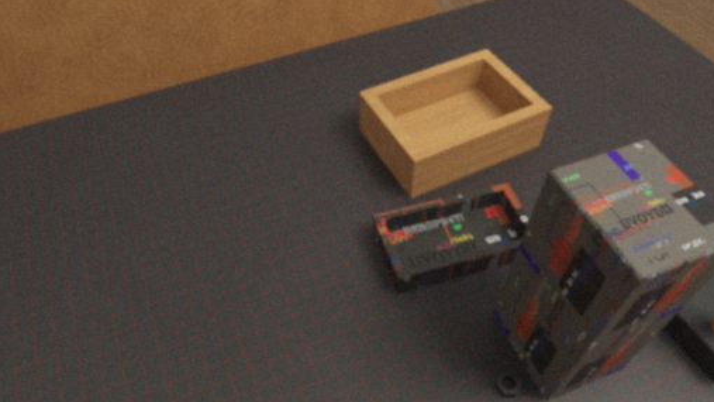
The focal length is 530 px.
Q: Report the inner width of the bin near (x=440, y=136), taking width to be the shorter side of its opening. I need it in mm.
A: About 49 mm.
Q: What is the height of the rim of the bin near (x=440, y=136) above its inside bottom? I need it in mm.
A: About 23 mm.
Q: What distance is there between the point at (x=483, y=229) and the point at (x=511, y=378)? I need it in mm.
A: About 82 mm.
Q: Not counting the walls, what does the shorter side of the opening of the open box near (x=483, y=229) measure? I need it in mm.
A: About 32 mm.
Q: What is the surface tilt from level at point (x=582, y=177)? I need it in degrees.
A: About 0°.
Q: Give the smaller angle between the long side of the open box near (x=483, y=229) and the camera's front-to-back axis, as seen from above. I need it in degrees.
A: About 75°.
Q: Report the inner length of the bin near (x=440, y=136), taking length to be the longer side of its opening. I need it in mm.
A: About 76 mm.
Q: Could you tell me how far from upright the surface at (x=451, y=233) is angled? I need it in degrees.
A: About 90°.
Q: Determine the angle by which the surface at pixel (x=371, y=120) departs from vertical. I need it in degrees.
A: About 1°.
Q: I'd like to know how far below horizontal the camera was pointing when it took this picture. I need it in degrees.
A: About 50°.
